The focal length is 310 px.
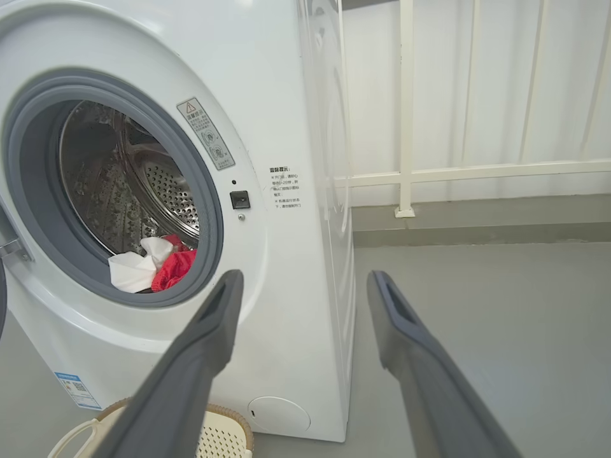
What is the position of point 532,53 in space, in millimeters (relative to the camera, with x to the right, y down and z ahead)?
(659, -511, 894)

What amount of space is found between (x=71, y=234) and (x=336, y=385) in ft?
1.535

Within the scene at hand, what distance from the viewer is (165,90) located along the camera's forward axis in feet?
1.034

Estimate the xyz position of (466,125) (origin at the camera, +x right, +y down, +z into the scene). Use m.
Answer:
(0.503, -0.324, 0.982)

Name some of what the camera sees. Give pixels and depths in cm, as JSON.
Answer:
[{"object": "white railing", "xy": [498, 168], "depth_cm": 100.2}]

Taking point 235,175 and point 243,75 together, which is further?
point 235,175

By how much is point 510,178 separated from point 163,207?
1125mm

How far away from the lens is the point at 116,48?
0.303 m

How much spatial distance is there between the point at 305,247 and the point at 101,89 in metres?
0.283

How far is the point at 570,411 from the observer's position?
516 mm

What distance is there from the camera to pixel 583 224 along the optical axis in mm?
940

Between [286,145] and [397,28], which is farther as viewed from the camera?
[397,28]

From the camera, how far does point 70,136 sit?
1.552 feet

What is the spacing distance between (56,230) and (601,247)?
53.03 inches

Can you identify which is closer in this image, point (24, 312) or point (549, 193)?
point (24, 312)

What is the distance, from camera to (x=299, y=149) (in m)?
0.303

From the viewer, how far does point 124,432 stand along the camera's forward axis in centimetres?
4.9

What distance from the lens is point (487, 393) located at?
56.2 centimetres
